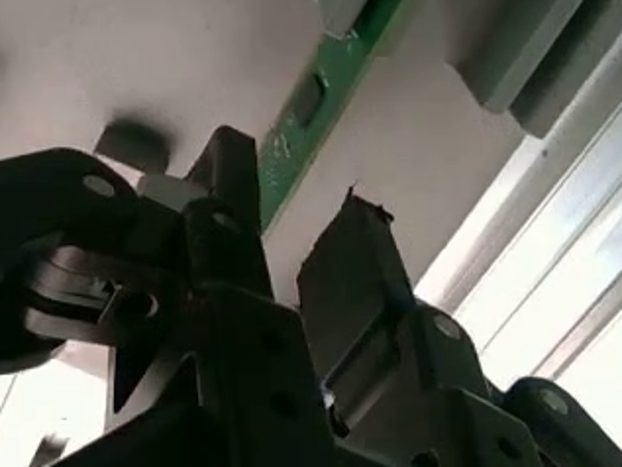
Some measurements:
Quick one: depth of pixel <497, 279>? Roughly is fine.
217 millimetres
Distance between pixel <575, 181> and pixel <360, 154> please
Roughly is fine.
56 millimetres
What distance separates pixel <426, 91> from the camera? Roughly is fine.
182 millimetres
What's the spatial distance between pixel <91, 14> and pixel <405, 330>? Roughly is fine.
100 millimetres
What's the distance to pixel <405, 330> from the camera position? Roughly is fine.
124 millimetres
